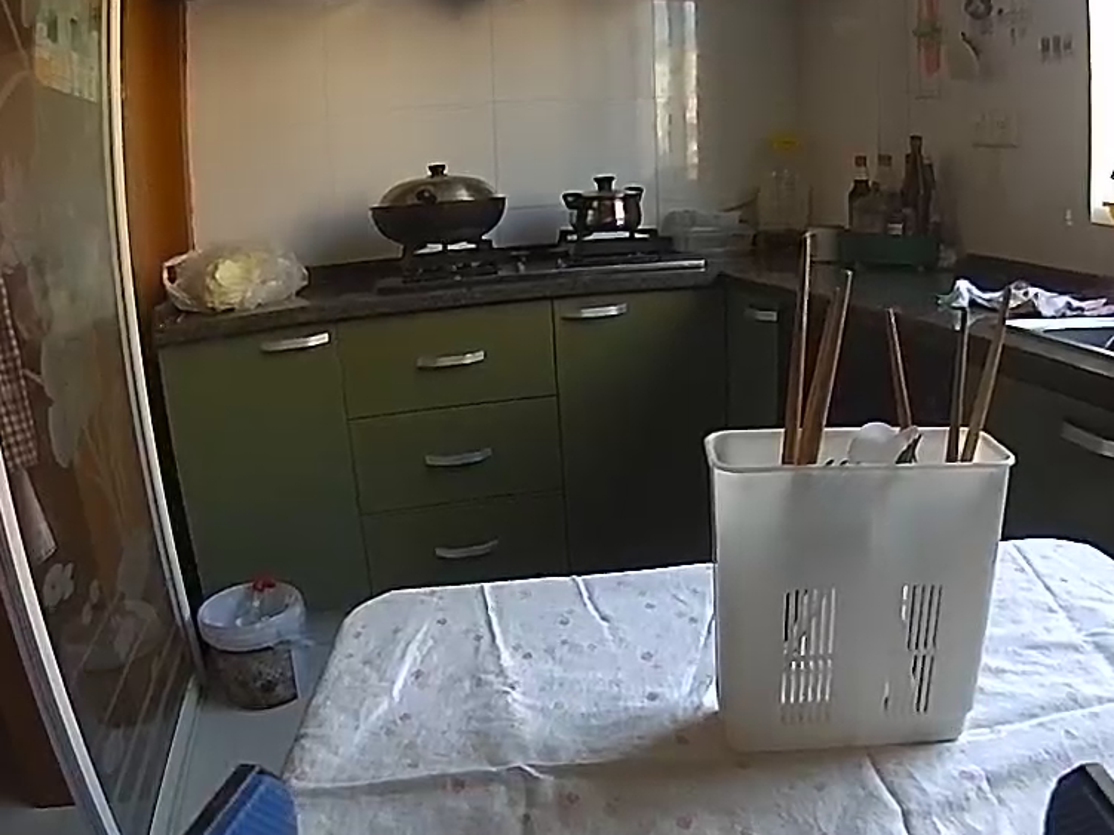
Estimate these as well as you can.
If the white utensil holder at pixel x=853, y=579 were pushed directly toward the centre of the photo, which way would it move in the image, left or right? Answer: left
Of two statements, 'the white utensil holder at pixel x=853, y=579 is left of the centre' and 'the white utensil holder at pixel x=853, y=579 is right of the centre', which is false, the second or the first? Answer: the first
